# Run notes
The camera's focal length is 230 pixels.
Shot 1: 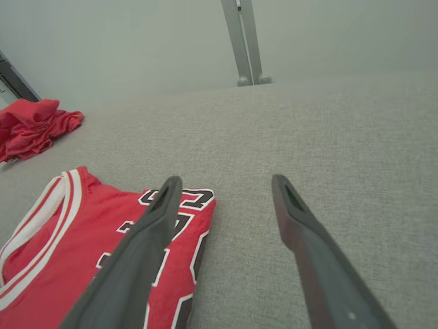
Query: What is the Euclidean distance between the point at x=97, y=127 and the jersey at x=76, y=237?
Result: 29.1 cm
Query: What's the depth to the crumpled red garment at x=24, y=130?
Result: 40.8 cm
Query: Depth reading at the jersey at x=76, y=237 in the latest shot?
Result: 20.8 cm
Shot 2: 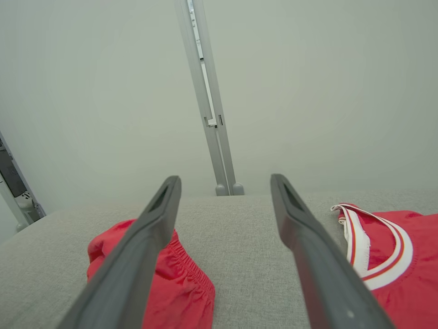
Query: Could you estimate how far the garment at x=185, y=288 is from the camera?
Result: 22.6 cm
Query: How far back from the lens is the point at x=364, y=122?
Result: 67.0 cm
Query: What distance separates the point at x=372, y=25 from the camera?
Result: 57.7 cm
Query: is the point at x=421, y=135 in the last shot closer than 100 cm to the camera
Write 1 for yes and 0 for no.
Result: 1
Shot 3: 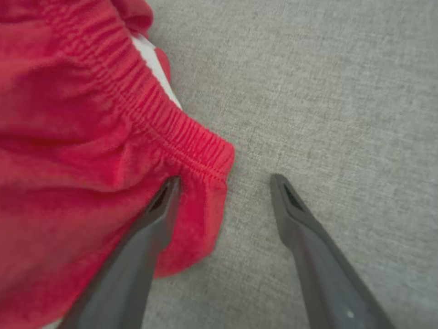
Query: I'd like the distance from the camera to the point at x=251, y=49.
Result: 12.2 cm
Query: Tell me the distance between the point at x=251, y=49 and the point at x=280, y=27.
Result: 2.1 cm
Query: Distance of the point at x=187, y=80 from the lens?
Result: 12.6 cm
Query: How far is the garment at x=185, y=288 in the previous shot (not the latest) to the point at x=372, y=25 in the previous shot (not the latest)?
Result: 74.6 cm
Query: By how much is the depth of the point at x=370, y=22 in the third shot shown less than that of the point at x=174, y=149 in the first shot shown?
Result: 19.4 cm
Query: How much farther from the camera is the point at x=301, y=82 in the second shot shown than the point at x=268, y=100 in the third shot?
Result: 55.9 cm
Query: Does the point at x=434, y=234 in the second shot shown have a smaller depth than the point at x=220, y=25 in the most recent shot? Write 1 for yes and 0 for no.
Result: 0
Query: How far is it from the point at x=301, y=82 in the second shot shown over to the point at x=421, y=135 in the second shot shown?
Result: 38.7 cm
